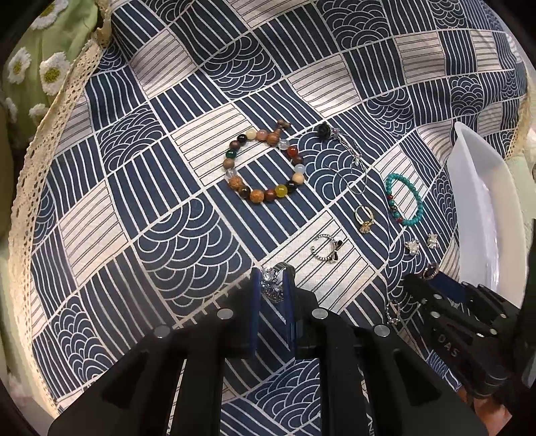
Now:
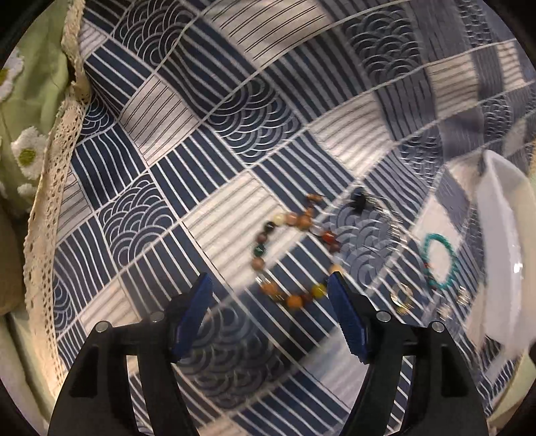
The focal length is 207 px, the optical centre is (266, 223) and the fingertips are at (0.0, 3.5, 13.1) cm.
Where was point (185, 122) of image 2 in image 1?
[185, 67]
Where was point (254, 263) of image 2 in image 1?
[225, 163]
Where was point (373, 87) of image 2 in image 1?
[342, 50]
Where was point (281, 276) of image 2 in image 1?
[247, 176]
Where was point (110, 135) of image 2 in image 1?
[120, 73]
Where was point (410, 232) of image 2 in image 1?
[374, 167]
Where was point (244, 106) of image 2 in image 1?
[234, 57]
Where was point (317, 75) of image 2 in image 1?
[296, 38]
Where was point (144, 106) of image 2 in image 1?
[154, 52]
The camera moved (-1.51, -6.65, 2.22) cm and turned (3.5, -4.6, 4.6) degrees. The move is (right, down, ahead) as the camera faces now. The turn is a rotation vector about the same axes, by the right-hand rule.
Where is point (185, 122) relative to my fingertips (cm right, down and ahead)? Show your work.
In image 1: (185, 67)
Lens distortion: too large to triangulate
Estimated depth ≈ 17.7 cm
Right of the camera ≈ -8.1 cm
Down from the camera ≈ -10.0 cm
Offset = (right, down, depth) − fingertips = (-8.1, -10.0, 17.7) − (0.0, 3.5, 13.1) = (-8.1, -13.5, 4.6) cm
If I closed now, would that point be between the fingertips? no
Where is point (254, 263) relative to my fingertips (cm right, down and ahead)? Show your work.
In image 1: (225, 163)
Lens distortion: small
With the camera's turn undone = (225, 163) rotated by (-3.5, 4.6, -4.6) degrees = (238, 180)
Parallax in y = 180 − 263 = -83 px
Pixels from centre = 180 − 223 = -43 px
Depth = (focal length × move down − pixels from centre × move ahead) ÷ parallax = (207 × (-6.65) − (-43) × 2.22) ÷ (-83) = (-1376.55 − (-95.46)) ÷ (-83) = -1281.09 ÷ (-83) = 15.4 cm
Right of the camera = (x − centre x) × depth ÷ focal length = (254 − 266) × 15.4 ÷ 207 = -0.9 cm
Down from the camera = (y − centre y) × depth ÷ focal length = (263 − 223) × 15.4 ÷ 207 = 3.0 cm
Offset = (right, down, depth) − fingertips = (-0.9, 3.0, 15.4) − (0.0, 3.5, 13.1) = (-0.9, -0.5, 2.3) cm
If I closed now, would that point be between the fingertips? no
